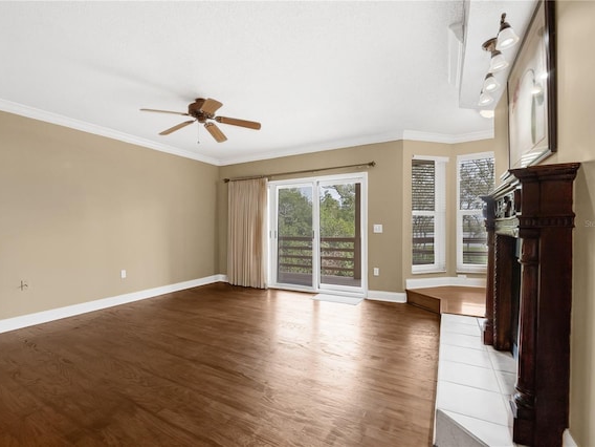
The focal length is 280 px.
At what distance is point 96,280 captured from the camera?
4.01 m

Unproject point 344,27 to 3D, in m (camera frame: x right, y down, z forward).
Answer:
(0.33, -1.42, 2.05)

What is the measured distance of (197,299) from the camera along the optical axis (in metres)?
4.60

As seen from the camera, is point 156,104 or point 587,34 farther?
point 156,104

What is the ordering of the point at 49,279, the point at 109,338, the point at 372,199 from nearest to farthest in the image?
the point at 109,338, the point at 49,279, the point at 372,199

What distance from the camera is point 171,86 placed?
112 inches

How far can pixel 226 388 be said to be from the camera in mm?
2073

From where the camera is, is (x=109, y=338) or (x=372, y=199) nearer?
(x=109, y=338)

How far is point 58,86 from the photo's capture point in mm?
2828

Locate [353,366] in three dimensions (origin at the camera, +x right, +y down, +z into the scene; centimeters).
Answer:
(48, 123, 243)

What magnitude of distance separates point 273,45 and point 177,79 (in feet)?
3.61

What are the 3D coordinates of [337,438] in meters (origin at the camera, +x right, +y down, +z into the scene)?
(0.23, 1.21, 1.60)

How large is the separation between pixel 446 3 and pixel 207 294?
191 inches

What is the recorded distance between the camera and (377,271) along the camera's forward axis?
4.60 meters

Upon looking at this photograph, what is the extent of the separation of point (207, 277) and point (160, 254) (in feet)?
4.12

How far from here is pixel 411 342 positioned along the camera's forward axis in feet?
9.64

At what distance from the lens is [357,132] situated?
445cm

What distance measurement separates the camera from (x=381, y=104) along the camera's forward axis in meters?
3.42

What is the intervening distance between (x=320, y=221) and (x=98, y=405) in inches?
156

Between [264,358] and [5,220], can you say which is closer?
[264,358]

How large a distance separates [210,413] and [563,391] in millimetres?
1874

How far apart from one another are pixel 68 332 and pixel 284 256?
136 inches

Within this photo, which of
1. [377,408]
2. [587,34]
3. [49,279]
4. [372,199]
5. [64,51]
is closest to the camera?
[587,34]
